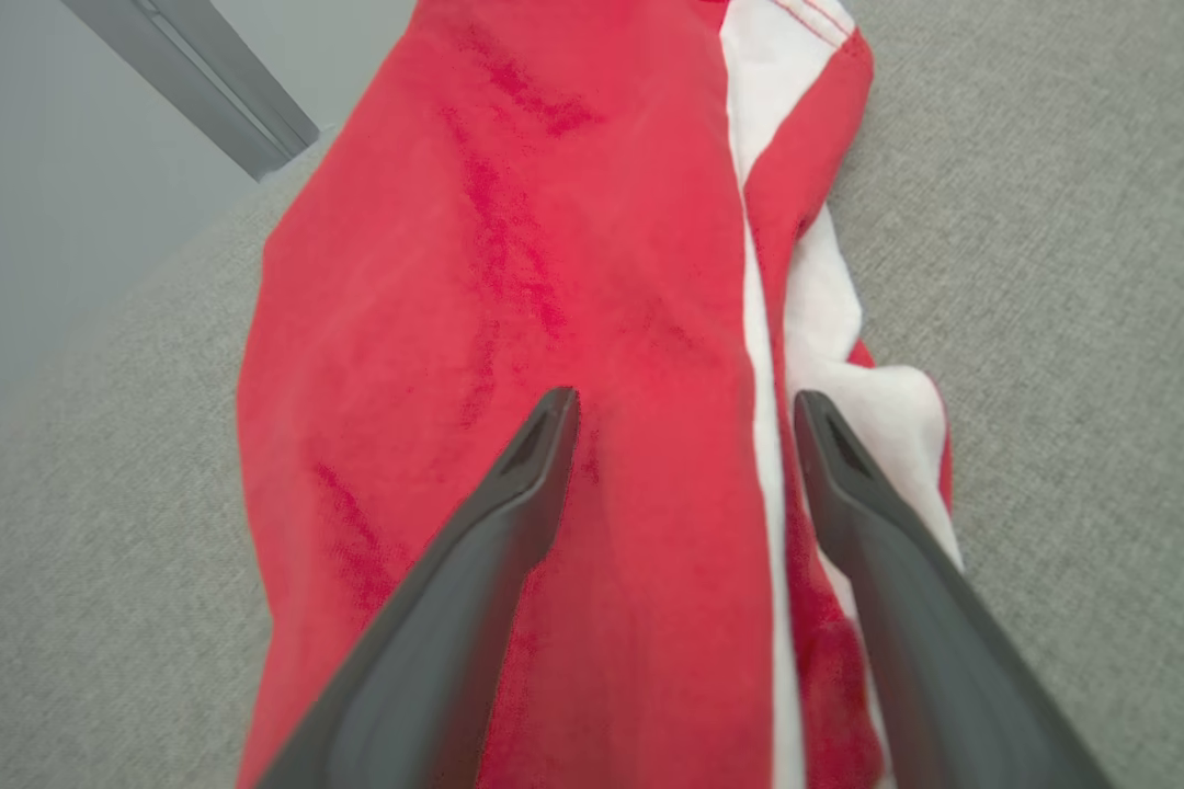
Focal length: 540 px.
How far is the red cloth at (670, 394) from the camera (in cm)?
12.1
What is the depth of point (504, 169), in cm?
14.3
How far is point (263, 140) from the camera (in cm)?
47.4
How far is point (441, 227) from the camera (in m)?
0.13
